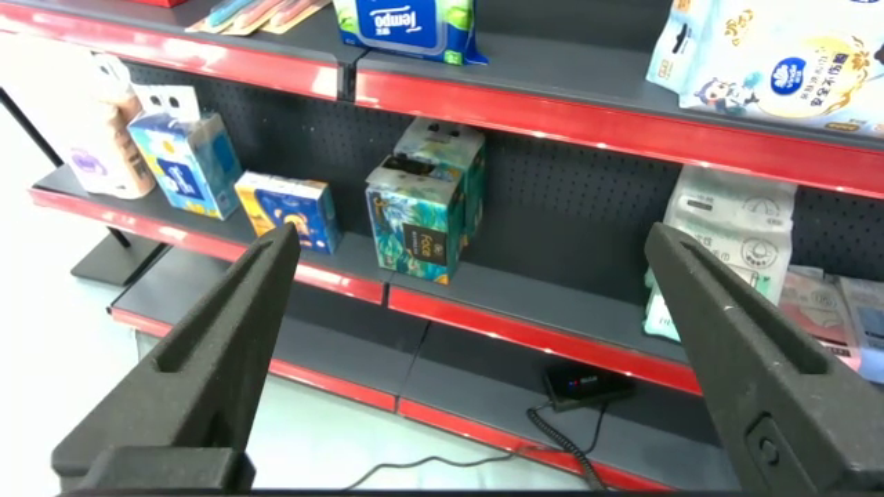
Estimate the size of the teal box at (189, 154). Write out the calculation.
True size ≈ 19.4 cm
Edges: (170, 116), (222, 218)
Size in the image = sqrt((222 - 170)^2 + (218 - 116)^2) = 114 px
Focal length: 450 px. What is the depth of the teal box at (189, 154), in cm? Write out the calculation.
Depth = focal length * true size / size in the image = 450 * 19.4 / 114 = 76.6 cm
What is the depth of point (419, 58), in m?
0.518
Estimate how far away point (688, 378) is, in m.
0.686
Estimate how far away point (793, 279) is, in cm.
75.6
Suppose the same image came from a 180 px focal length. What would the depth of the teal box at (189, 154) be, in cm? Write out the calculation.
Depth = focal length * true size / size in the image = 180 * 19.4 / 114 = 30.6 cm
